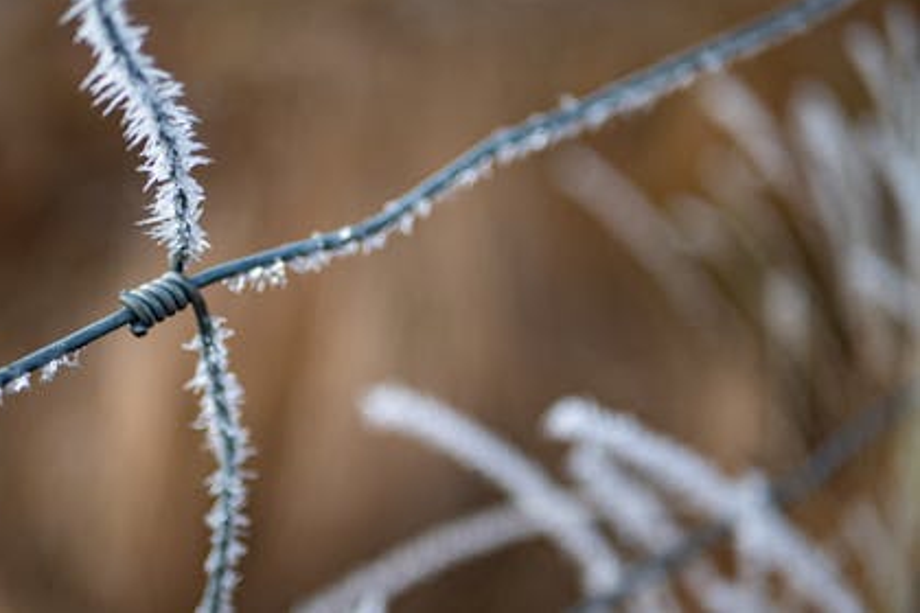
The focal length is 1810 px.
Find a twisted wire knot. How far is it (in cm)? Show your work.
Pixel: (158, 301)
Opposite edges: (132, 314), (193, 283)
Size in pixels = √((193 − 132)² + (314 − 283)²) = 68 px
True size ≈ 1.1 cm
Depth = focal length × true size / size in pixels = 1810 × 1.1 / 68 = 29.3 cm
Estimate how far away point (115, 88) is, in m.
0.266
